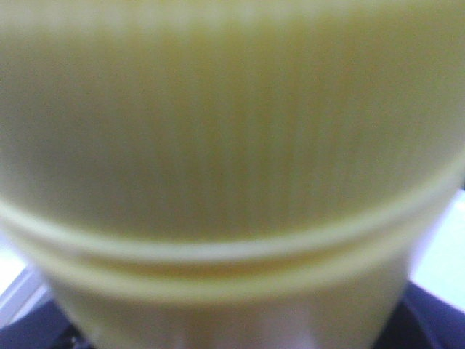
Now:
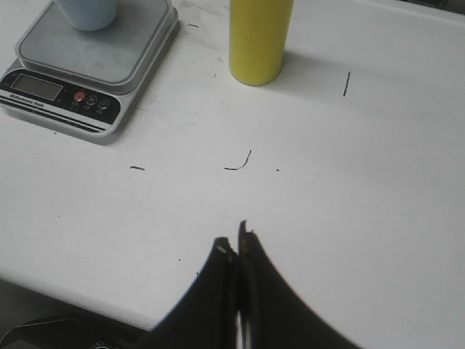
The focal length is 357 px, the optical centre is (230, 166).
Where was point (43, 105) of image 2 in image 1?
out of view
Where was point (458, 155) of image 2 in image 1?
out of view
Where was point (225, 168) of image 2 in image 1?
out of view
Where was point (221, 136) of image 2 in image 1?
out of view
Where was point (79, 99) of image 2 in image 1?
out of view
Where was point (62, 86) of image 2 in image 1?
out of view
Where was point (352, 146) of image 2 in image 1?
out of view
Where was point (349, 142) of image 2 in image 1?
out of view
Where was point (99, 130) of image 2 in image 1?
out of view
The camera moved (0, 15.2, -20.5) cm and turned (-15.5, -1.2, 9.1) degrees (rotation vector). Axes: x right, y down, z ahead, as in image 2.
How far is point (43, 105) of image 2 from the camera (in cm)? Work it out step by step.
Match in image 1: out of view, so can't triangulate
Estimated depth ≈ 38.7 cm
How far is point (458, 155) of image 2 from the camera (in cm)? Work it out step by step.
Match in image 1: out of view, so can't triangulate
Estimated depth ≈ 38.7 cm
